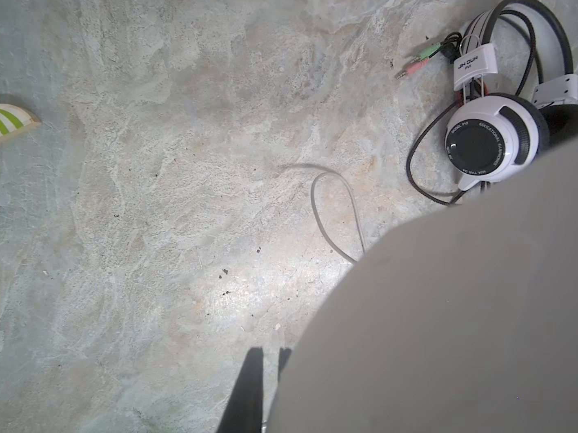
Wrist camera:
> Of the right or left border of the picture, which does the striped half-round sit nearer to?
left
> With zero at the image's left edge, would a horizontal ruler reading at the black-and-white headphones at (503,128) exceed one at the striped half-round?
yes
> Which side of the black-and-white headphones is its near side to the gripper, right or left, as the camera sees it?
left
